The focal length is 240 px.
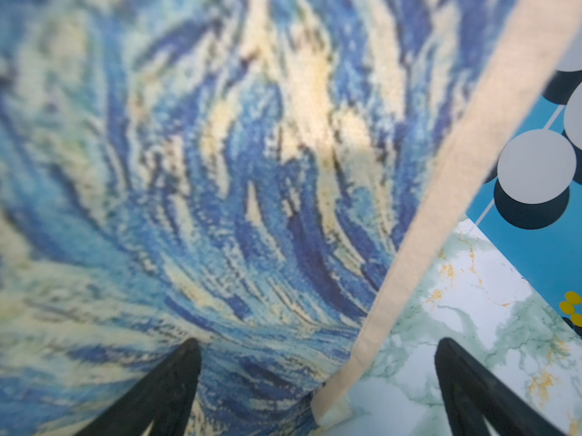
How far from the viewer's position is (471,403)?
0.070m

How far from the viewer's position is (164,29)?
46 millimetres

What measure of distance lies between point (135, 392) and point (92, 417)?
5.8 centimetres

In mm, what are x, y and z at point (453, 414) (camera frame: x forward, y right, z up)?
(78, 54, -61)

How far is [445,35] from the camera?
0.147ft

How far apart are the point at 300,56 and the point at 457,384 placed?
0.099 metres

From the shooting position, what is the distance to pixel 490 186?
0.311m

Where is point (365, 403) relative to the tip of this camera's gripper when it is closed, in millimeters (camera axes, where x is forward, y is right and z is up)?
(58, 38, -61)

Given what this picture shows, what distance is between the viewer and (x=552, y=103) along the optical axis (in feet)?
0.773

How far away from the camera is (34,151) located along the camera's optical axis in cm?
5.3

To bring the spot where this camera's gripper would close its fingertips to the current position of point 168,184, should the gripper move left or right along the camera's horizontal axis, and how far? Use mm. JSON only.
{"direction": "left", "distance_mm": 38}

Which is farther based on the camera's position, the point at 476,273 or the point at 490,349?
the point at 476,273

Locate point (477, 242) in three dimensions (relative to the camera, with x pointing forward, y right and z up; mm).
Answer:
(252, 206, -25)

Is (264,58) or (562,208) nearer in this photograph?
(264,58)

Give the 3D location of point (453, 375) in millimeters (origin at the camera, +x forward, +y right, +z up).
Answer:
(77, 54, -49)

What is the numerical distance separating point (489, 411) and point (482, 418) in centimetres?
1.5

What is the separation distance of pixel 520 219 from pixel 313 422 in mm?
321

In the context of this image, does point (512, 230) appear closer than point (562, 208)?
No

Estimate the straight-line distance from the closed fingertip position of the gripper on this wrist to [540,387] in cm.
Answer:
19.2

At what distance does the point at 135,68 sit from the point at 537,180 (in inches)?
14.88

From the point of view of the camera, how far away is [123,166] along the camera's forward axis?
0.182ft

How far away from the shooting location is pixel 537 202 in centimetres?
25.8

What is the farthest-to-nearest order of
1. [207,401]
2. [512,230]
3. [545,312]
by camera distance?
[512,230] → [545,312] → [207,401]

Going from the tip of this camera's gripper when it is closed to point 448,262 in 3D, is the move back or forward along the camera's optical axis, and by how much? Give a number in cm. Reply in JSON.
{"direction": "forward", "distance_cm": 13.6}

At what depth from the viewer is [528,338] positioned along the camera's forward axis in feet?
0.604

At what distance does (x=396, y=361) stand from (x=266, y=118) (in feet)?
0.604

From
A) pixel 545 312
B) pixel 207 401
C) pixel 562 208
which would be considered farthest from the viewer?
pixel 562 208
